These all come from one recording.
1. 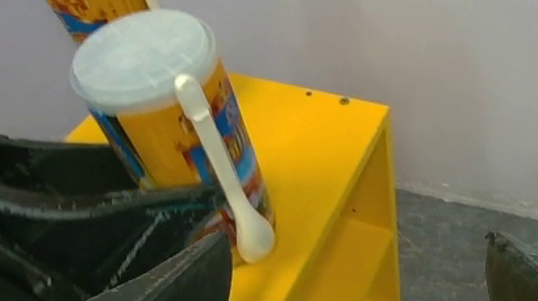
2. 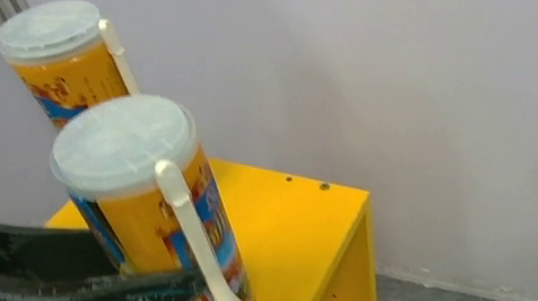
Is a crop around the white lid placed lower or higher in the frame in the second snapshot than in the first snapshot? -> Lower
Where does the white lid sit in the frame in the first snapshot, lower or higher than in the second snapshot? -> Higher
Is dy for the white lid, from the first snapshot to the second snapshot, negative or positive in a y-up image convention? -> Negative
